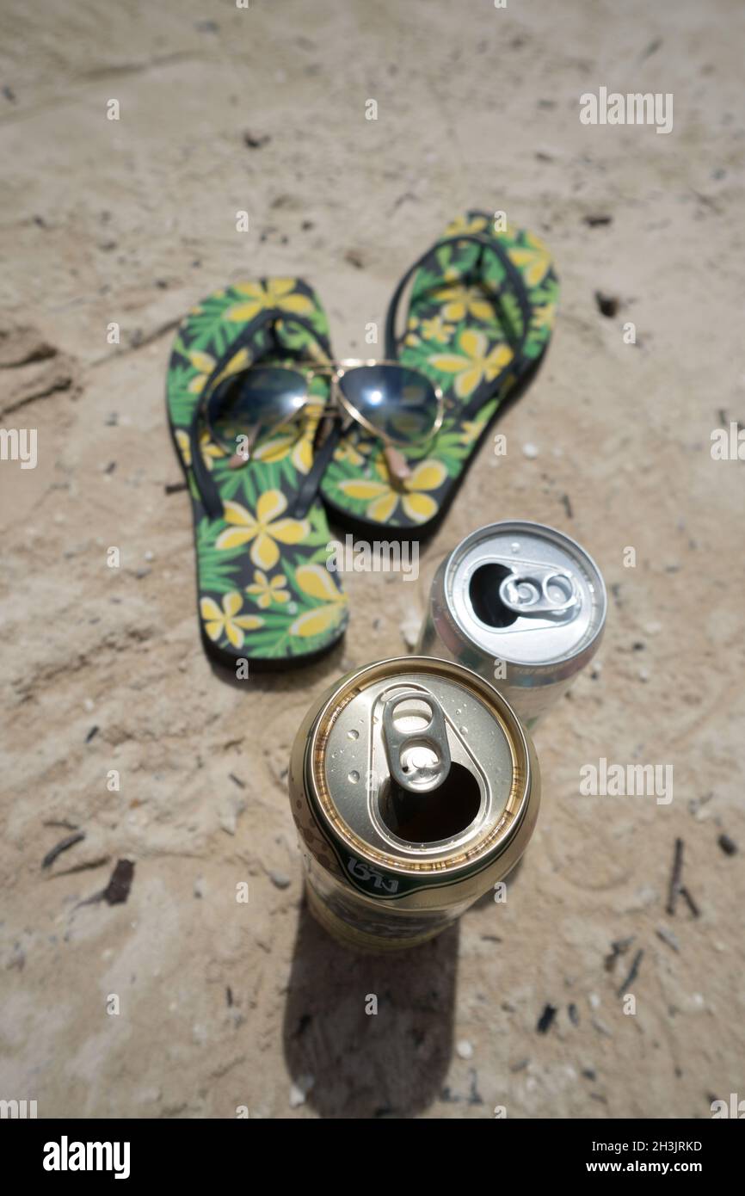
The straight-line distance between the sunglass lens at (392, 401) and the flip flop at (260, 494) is 9.6 cm.
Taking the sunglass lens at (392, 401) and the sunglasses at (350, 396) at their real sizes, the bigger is the sunglasses.
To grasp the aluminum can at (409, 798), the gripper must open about 7.7 cm.
